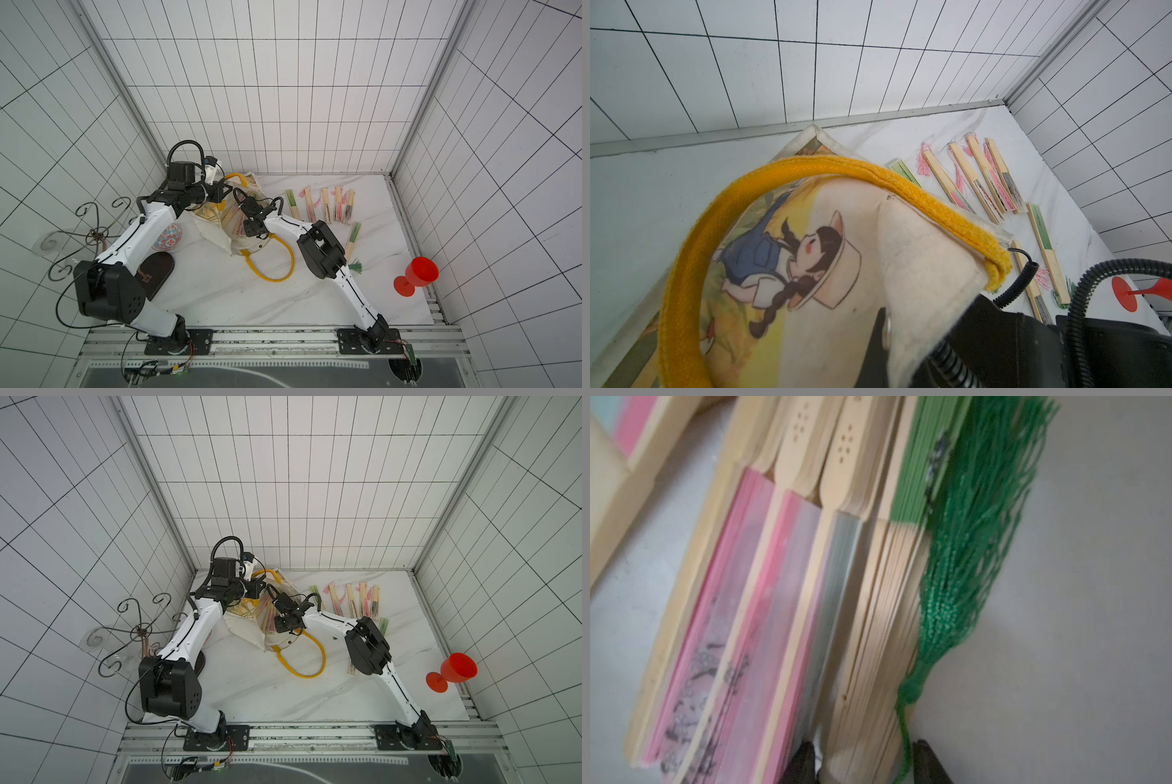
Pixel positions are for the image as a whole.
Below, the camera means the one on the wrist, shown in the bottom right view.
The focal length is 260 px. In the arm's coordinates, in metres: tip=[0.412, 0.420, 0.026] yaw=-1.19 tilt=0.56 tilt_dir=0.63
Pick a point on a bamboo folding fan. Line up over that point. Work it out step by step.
Bamboo folding fan: pixel (865, 696)
Spot straight below the gripper: (867, 755)
Offset right in the picture ≈ 0.000 m
Offset up in the picture ≈ 0.022 m
Picture right, in the arm's axes = (cos(yaw), sin(yaw)) = (cos(-1.19), sin(-1.19)) = (0.372, -0.928)
Picture up, in the arm's axes = (-sin(yaw), cos(yaw)) = (0.928, 0.372)
Move = offset right × picture right + offset up × picture up = 0.000 × (0.372, -0.928) + 0.022 × (0.928, 0.372) = (0.020, 0.008) m
Target = tip + move = (0.412, 0.420) + (0.020, 0.008) = (0.432, 0.428) m
Distance to move = √(0.020² + 0.008²) = 0.022 m
Lined up to begin with (within 0.02 m)? 0.022 ≥ 0.02, so no
